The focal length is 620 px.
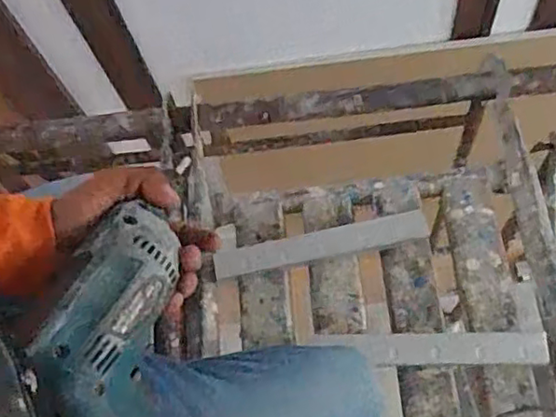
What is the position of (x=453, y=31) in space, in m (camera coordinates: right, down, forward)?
(0.425, -0.426, 1.479)

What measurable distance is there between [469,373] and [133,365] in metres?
0.458

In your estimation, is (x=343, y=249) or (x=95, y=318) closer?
(x=95, y=318)

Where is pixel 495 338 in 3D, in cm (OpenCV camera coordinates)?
(25.8, 15.4, 70.4)

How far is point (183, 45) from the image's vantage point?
5.089 ft

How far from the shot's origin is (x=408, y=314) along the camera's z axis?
75.8cm

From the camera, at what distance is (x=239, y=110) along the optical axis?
921mm

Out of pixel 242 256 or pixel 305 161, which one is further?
pixel 305 161

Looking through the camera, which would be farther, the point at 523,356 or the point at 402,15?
the point at 402,15

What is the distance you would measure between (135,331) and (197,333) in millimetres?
368

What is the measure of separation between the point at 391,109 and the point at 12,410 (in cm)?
76.3

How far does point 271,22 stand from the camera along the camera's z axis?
1.489 metres

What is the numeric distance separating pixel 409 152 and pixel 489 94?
0.629ft

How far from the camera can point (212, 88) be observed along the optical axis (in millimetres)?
1586

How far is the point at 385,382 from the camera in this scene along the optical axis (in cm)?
71.9

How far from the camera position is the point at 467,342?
70.9 cm

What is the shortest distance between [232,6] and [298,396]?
1.084 meters

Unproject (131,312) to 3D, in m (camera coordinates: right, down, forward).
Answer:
(-0.099, 0.072, 0.425)

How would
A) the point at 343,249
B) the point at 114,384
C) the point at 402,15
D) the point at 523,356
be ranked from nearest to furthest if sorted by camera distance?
the point at 114,384 < the point at 523,356 < the point at 343,249 < the point at 402,15

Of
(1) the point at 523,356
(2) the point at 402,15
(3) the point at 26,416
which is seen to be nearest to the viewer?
(3) the point at 26,416

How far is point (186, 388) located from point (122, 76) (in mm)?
1286

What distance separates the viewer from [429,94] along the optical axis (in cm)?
89.7

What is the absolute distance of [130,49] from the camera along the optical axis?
160.3 centimetres
